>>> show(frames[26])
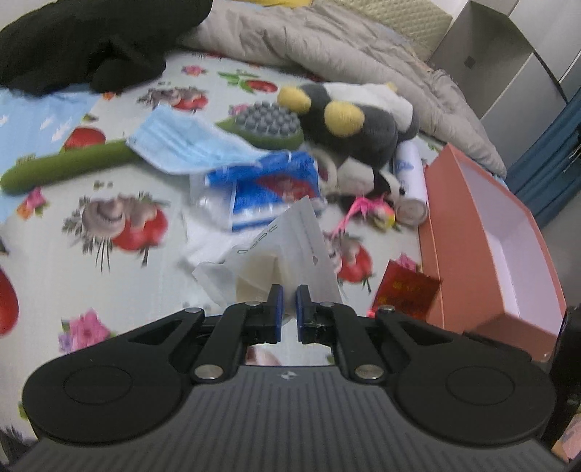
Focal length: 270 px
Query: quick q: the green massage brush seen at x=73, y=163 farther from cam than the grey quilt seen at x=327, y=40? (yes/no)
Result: No.
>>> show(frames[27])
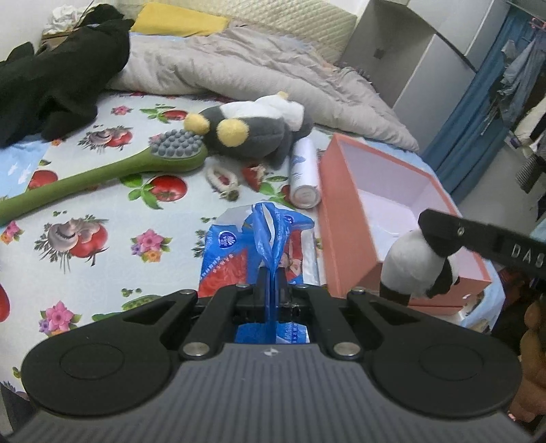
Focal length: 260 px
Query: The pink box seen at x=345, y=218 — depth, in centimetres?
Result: 38.3 centimetres.
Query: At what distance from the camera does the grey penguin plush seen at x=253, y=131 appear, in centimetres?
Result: 42.9 centimetres.
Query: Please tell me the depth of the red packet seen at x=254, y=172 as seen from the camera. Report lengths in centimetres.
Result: 47.7 centimetres.
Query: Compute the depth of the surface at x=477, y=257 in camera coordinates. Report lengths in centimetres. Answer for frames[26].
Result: 26.7 centimetres.
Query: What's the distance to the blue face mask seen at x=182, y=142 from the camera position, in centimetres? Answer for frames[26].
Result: 30.8 centimetres.
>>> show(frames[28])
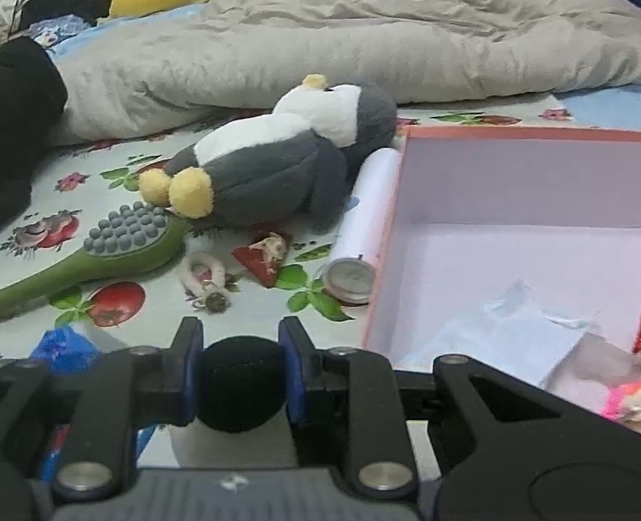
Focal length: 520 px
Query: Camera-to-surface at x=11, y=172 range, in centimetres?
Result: 67.0 centimetres.
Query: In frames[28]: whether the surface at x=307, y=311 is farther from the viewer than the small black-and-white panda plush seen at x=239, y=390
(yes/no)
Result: Yes.
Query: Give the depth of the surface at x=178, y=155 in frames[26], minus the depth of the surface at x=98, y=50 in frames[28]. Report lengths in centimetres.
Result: -76.9 centimetres.
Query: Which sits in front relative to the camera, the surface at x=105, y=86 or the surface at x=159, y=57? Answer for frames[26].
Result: The surface at x=105, y=86.
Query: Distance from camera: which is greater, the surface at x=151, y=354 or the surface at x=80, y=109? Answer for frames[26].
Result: The surface at x=80, y=109.
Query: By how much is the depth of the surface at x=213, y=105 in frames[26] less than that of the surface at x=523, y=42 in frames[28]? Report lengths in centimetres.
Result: 35.4 centimetres.
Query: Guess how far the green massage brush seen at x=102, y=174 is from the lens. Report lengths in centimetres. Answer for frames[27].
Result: 35.5 centimetres.
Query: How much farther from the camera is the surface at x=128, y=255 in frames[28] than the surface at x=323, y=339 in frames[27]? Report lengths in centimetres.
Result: 45.4 centimetres.
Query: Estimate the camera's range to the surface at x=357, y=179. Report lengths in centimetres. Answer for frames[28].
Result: 56.9 centimetres.
